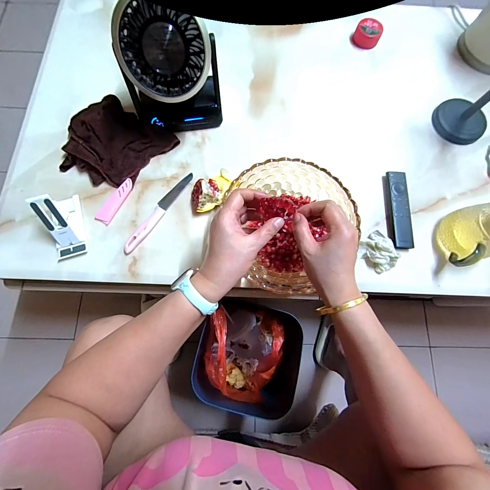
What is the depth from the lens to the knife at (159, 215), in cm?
46.7
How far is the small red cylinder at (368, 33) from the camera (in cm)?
58.3
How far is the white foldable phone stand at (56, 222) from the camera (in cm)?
42.4
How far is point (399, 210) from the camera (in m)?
0.470
